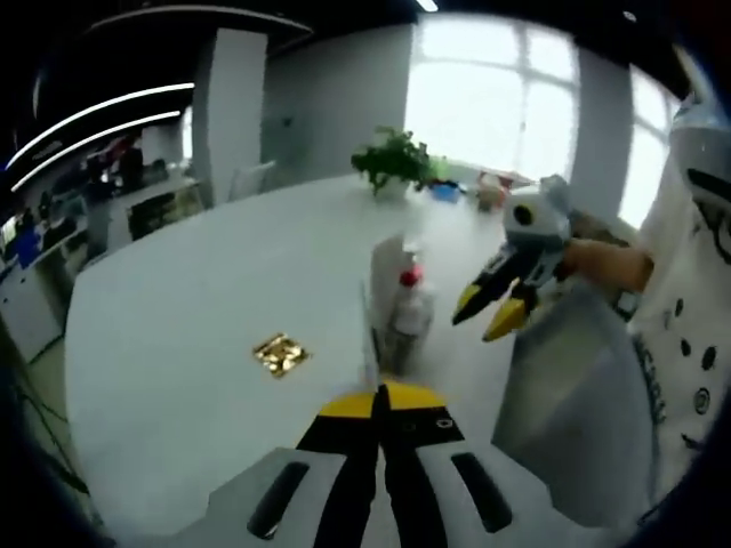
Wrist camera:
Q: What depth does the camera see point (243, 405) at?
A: 24.2 cm
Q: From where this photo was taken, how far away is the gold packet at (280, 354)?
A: 32.2 cm
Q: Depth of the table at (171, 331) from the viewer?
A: 31.8 cm
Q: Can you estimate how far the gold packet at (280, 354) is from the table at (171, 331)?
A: 22.7 cm
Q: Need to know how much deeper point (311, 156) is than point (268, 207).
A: 197.0 cm
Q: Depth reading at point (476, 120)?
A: 185.6 cm
